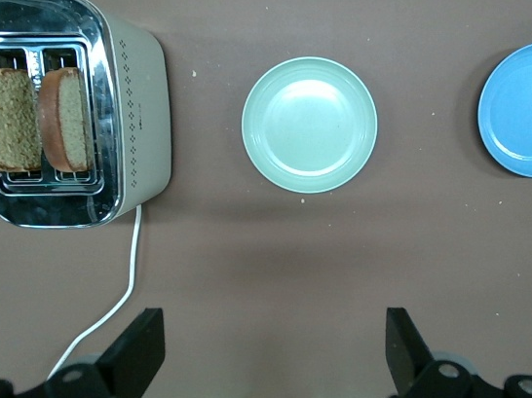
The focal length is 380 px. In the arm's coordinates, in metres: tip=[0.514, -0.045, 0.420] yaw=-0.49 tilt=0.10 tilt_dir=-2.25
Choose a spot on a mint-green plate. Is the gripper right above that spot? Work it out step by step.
Mint-green plate: pixel (309, 126)
Spot straight below the gripper: (298, 163)
Error right in the image: about 0.017 m
Error up in the image: about 0.055 m
Image right, in the arm's axes = (cos(yaw), sin(yaw)) = (cos(-0.49), sin(-0.49)) = (0.882, -0.471)
Image up, in the arm's axes = (-sin(yaw), cos(yaw)) = (0.471, 0.882)
Move = error right * image right + error up * image up = 0.017 * (0.882, -0.471) + 0.055 * (0.471, 0.882) = (0.041, 0.041) m
Goal = tip + move = (0.514, -0.045) + (0.041, 0.041) = (0.555, -0.004) m
Length of the move = sqrt(0.041^2 + 0.041^2) = 0.058 m
Lined up (within 0.02 m)? 0.058 >= 0.02, so no
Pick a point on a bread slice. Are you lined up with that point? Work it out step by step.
Bread slice: pixel (12, 137)
Spot straight below the gripper: (298, 163)
Error right in the image: about -0.292 m
Error up in the image: about 0.062 m
Image right, in the arm's axes = (cos(yaw), sin(yaw)) = (cos(-0.49), sin(-0.49)) = (0.882, -0.471)
Image up, in the arm's axes = (-sin(yaw), cos(yaw)) = (0.471, 0.882)
Move = error right * image right + error up * image up = -0.292 * (0.882, -0.471) + 0.062 * (0.471, 0.882) = (-0.228, 0.192) m
Goal = tip + move = (0.514, -0.045) + (-0.228, 0.192) = (0.286, 0.147) m
Length of the move = sqrt((-0.228)^2 + 0.192^2) = 0.298 m
Lined up (within 0.02 m)? 0.298 >= 0.02, so no
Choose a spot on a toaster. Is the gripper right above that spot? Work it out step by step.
Toaster: pixel (40, 30)
Spot straight below the gripper: (298, 163)
Error right in the image: about -0.253 m
Error up in the image: about 0.169 m
Image right, in the arm's axes = (cos(yaw), sin(yaw)) = (cos(-0.49), sin(-0.49)) = (0.882, -0.471)
Image up, in the arm's axes = (-sin(yaw), cos(yaw)) = (0.471, 0.882)
Move = error right * image right + error up * image up = -0.253 * (0.882, -0.471) + 0.169 * (0.471, 0.882) = (-0.144, 0.268) m
Goal = tip + move = (0.514, -0.045) + (-0.144, 0.268) = (0.370, 0.223) m
Length of the move = sqrt((-0.144)^2 + 0.268^2) = 0.304 m
Lined up (within 0.02 m)? 0.304 >= 0.02, so no
